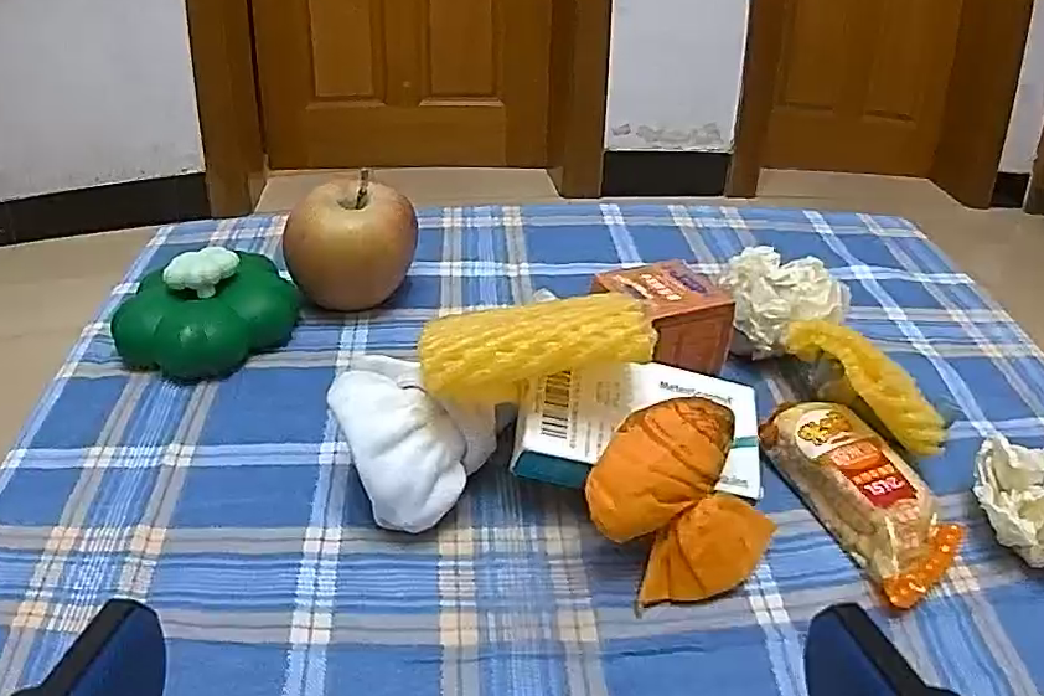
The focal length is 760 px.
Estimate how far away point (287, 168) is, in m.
2.008
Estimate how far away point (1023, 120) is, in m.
1.861
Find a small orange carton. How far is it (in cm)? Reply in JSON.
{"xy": [688, 309], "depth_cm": 30.3}
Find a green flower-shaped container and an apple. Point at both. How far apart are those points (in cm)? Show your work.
Green flower-shaped container: pixel (165, 331), depth ≈ 32.9 cm
Apple: pixel (351, 236), depth ≈ 35.4 cm
Gap across the image ≈ 9.5 cm
Depth gap = 35.4 - 32.9 = 2.5 cm
Total distance = √(gap across the image² + depth gap²) = √(9.5² + 2.5²) = 9.8 cm
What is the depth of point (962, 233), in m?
1.836
